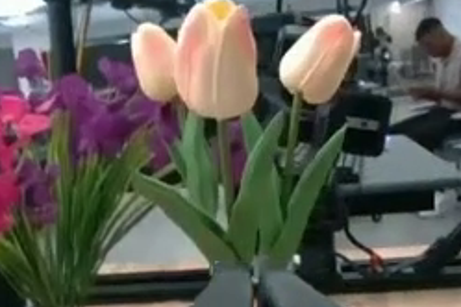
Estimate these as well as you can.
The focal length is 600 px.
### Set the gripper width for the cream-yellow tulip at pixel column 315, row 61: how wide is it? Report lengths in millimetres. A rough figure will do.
29 millimetres

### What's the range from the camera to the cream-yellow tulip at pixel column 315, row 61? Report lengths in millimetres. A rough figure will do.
302 millimetres

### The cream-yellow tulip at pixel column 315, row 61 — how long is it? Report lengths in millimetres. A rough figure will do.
44 millimetres

